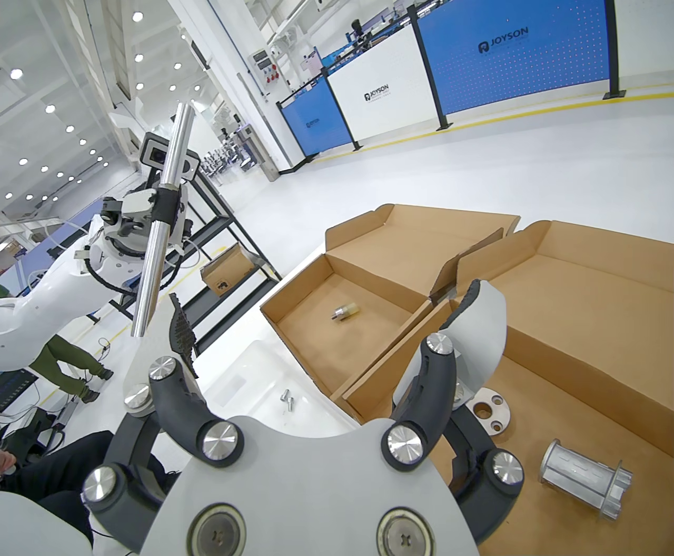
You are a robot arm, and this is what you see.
**Please report the distance between the lens and the spot at pixel (504, 90).**
roughly 2.32 meters

**What's the z-distance of the spot at pixel (558, 191) from the camera?**
roughly 1.31 meters

**Quick one: the spot at pixel (309, 46) nearer the lens than the spot at pixel (319, 339)? Answer yes or no.**
no

**From the camera, how far is the spot at pixel (310, 323)?**
roughly 0.56 meters

**Please report the distance between the lens and the spot at pixel (331, 271).**
roughly 0.66 meters

